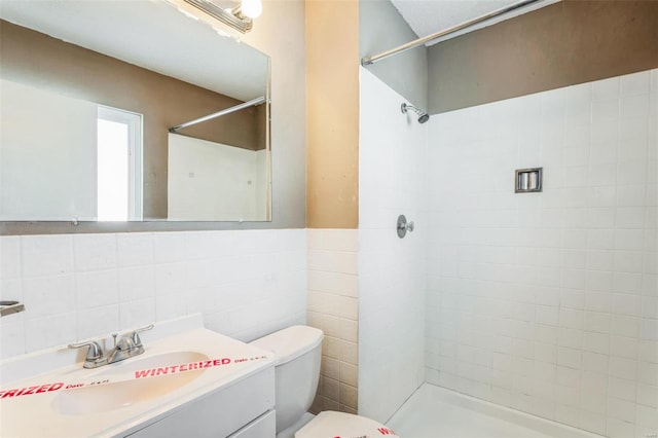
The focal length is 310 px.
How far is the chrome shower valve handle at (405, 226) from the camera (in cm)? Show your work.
Edge pixels: (402, 214), (402, 238)
Physical size ≈ 14.8 cm
Size in the image = 238 − 214 = 24 px
Depth = focal length × physical size / size in the image = 310 × 14.8 / 24 = 191.2 cm
